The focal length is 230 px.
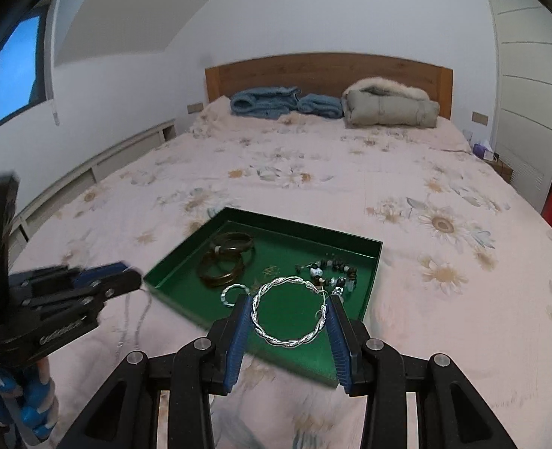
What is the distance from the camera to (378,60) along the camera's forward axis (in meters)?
1.17

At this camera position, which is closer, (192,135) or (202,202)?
(202,202)

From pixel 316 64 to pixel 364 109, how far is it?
64.3cm

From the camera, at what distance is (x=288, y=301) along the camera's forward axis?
291 mm

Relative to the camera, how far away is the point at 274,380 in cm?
20.2

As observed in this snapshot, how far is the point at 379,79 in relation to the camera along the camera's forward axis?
1.05m

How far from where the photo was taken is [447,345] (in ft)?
0.62

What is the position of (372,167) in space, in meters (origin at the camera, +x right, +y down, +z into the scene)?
(0.287, -0.173, 0.639)

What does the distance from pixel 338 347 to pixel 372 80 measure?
1.44 metres

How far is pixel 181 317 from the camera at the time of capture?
27.8 centimetres

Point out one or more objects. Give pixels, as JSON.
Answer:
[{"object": "twisted silver bangle", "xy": [289, 314]}]

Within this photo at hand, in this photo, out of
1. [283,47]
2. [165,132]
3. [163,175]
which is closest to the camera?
[163,175]

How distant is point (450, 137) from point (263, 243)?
46.22 inches

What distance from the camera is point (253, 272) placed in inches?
13.39

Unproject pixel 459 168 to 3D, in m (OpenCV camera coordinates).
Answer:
(0.672, -0.223, 0.642)

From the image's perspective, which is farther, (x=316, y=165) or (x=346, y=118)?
(x=346, y=118)

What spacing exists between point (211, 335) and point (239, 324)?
14 millimetres

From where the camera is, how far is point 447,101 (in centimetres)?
113.1
